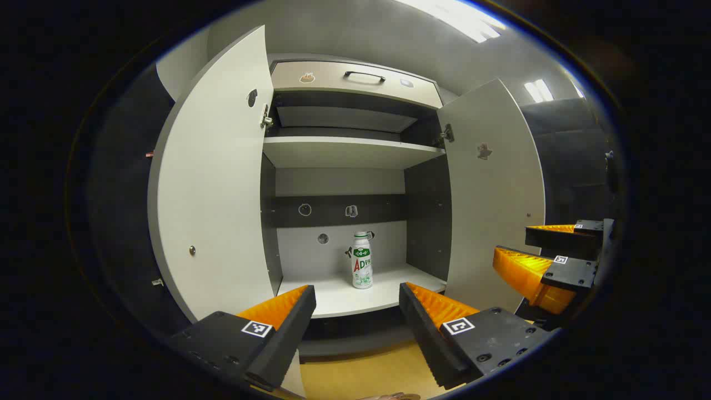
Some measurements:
Input: Work out how far the point at (261,187) is from the camera's viewpoint. Use a full sentence.
Output: The distance between the camera and the point at (261,187) comes out to 38.8 cm.
Input: What's the z-distance of the open white two-door cabinet @ (355,153) from the camera? Use a full sentence.
Output: The camera is separated from the open white two-door cabinet @ (355,153) by 46.9 cm.
Input: Depth estimate for the point at (404,289), please. Use a full sentence.
Output: In this image, the depth of the point at (404,289) is roughly 12.9 cm.
Input: Of the point at (455,200) and the point at (414,246), which has the smaller depth? Use a full sentence.
Output: Of the point at (414,246) and the point at (455,200), the one nearer the lens is the point at (455,200).
Input: How far into the scene is the point at (393,76), counting from the camera? Use a full sentence.
Output: The point at (393,76) is at a depth of 39.9 cm.
Input: What is the Euclidean distance between the point at (322,199) and the open white two-door cabinet @ (355,153)? Use a full sentence.
Output: The real-world distance between the point at (322,199) and the open white two-door cabinet @ (355,153) is approximately 23.5 cm.
